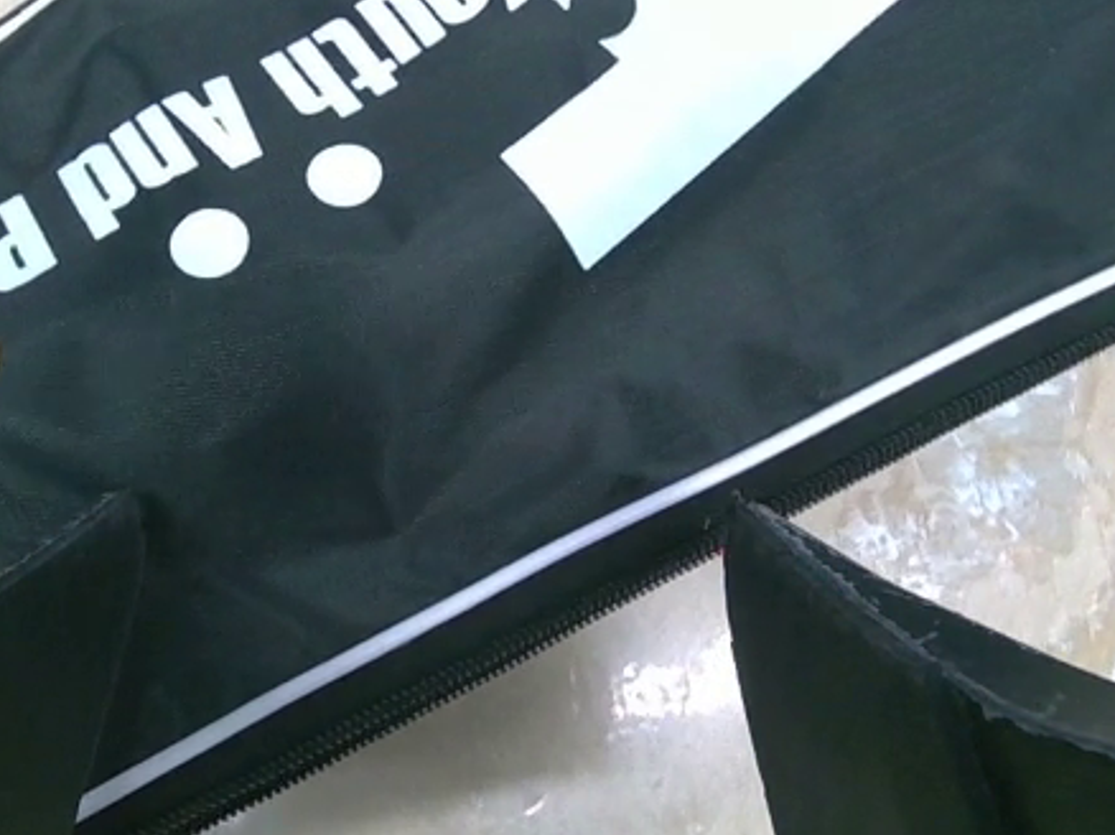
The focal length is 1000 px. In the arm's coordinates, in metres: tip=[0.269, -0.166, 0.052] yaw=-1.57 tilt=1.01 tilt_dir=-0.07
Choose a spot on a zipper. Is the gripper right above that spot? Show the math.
Zipper: at (164, 833)
Going straight down, the gripper lands at: (424, 528)
Error right in the picture ≈ -0.037 m
Error up in the picture ≈ -0.044 m
Picture right, in the arm's axes = (cos(yaw), sin(yaw)) = (cos(-1.57), sin(-1.57)) = (0.001, -1.000)
Picture up, in the arm's axes = (-sin(yaw), cos(yaw)) = (1.000, 0.001)
Move = error right × picture right + error up × picture up = -0.037 × (0.001, -1.000) + (-0.044) × (1.000, 0.001) = (-0.044, 0.037) m
Target = tip + move = (0.269, -0.166) + (-0.044, 0.037) = (0.225, -0.129) m
Length of the move = √((-0.044)² + 0.037²) = 0.057 m
Lined up (within 0.02 m)? 0.057 ≥ 0.02, so no
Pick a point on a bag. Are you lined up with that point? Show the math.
Bag: at (586, 141)
Going straight down, the gripper lands at: (424, 528)
Error right in the picture ≈ 0.028 m
Error up in the picture ≈ 0.065 m
Picture right, in the arm's axes = (cos(yaw), sin(yaw)) = (cos(-1.57), sin(-1.57)) = (0.001, -1.000)
Picture up, in the arm's axes = (-sin(yaw), cos(yaw)) = (1.000, 0.001)
Move = error right × picture right + error up × picture up = 0.028 × (0.001, -1.000) + 0.065 × (1.000, 0.001) = (0.065, -0.028) m
Target = tip + move = (0.269, -0.166) + (0.065, -0.028) = (0.334, -0.194) m
Length of the move = √(0.065² + (-0.028)²) = 0.071 m
Lined up (within 0.02 m)? 0.071 ≥ 0.02, so no
